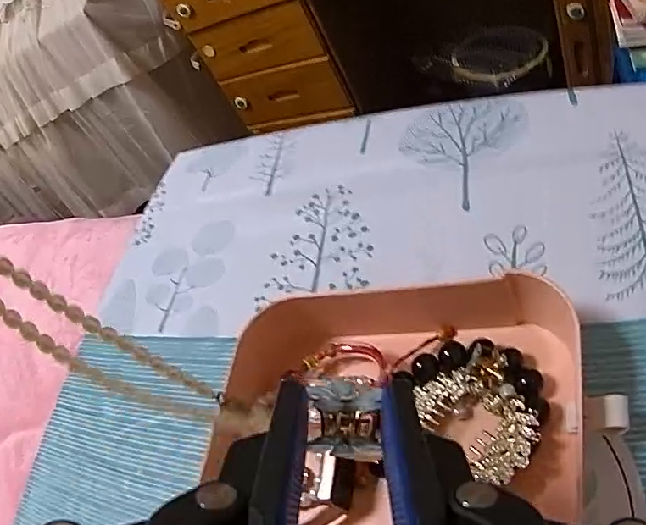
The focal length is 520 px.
What is the distance between the camera and the spot at pixel (402, 211)? 0.353 m
Tell me: the spot at pixel (589, 265) or the spot at pixel (105, 483), which is nearer the camera? The spot at pixel (589, 265)
Camera distance of the spot at pixel (186, 206)? 0.470 m
Range to the spot at pixel (366, 524)? 0.233 m
Find the distance between the spot at pixel (387, 4) and the camera. 1.234 m
Give me the depth of the spot at pixel (631, 406). 0.212 m
Please estimate how far the spot at pixel (387, 4) lies from the spot at pixel (631, 406). 1.266 m
Say how far the spot at pixel (366, 524) is from the spot at pixel (402, 211). 0.206 m
